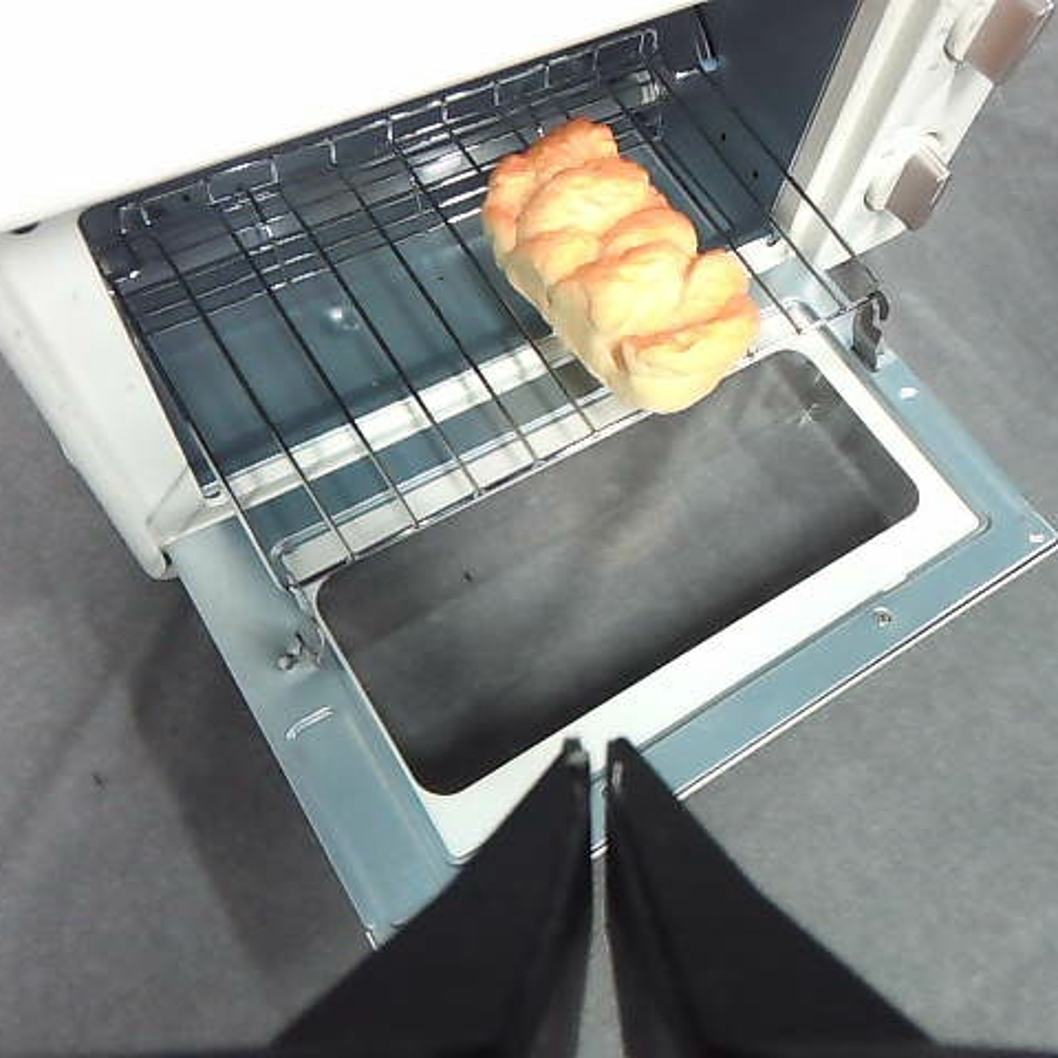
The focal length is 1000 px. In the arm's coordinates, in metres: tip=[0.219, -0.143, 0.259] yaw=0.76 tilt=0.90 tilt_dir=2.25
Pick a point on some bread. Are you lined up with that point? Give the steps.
Bread: pixel (618, 261)
Spot straight below the gripper: (527, 973)
Offset right in the image ≈ 0.017 m
Offset up in the image ≈ 0.191 m
Image right, in the arm's axes = (cos(yaw), sin(yaw)) = (cos(0.76), sin(0.76)) = (0.725, 0.689)
Image up, in the arm's axes = (-sin(yaw), cos(yaw)) = (-0.689, 0.725)
Move = offset right × image right + offset up × image up = 0.017 × (0.725, 0.689) + 0.191 × (-0.689, 0.725) = (-0.119, 0.150) m
Target = tip + move = (0.219, -0.143) + (-0.119, 0.150) = (0.100, 0.007) m
Distance to move = √((-0.119)² + 0.150²) = 0.191 m
Lined up (within 0.02 m)? 0.191 ≥ 0.02, so no
